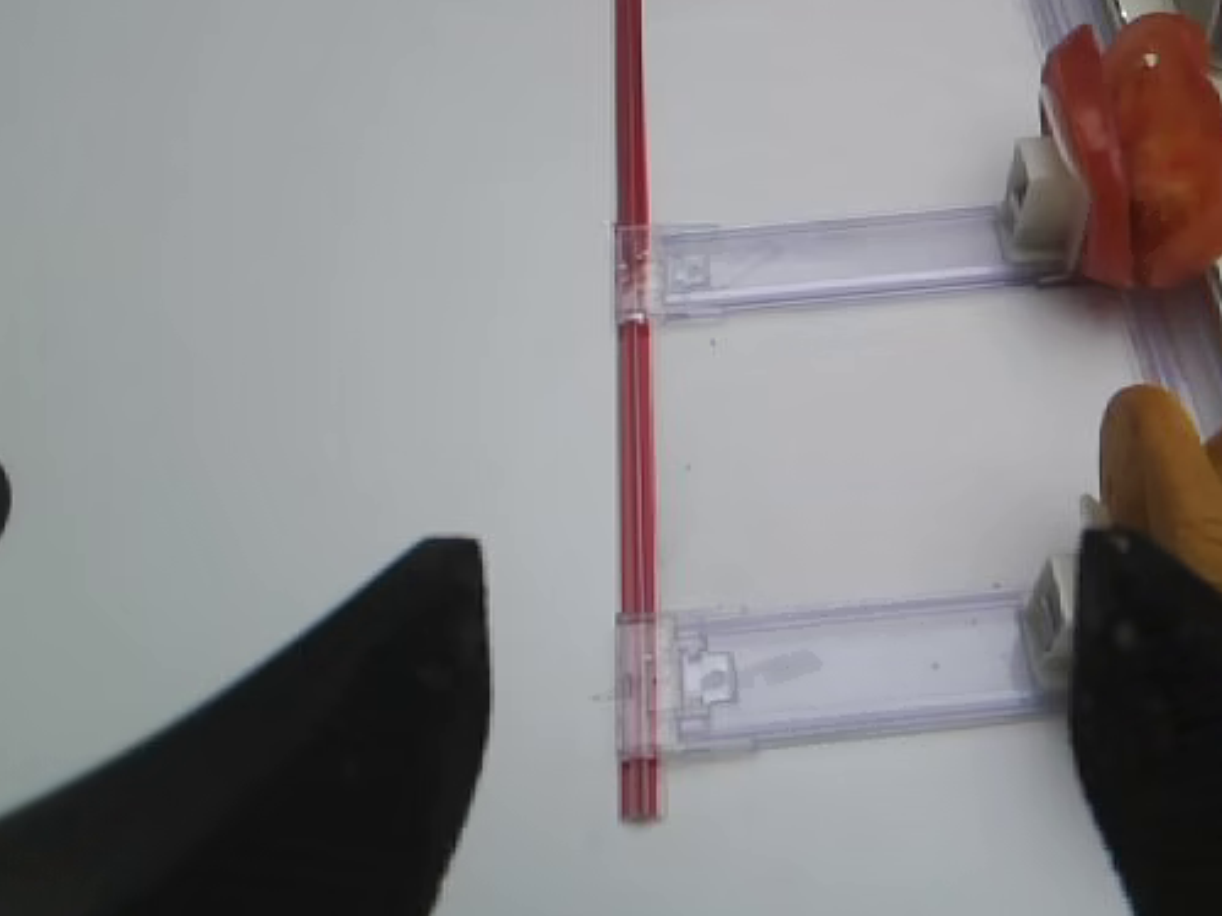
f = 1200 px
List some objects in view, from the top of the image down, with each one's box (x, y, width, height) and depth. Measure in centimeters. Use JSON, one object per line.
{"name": "red tomato slice", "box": [1104, 12, 108, 64], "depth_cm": 38.6}
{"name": "red tomato slice", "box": [1043, 24, 91, 263], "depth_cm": 36.5}
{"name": "clear plastic rail", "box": [617, 206, 446, 115], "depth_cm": 41.1}
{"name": "clear plastic rail", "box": [617, 590, 446, 167], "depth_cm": 33.4}

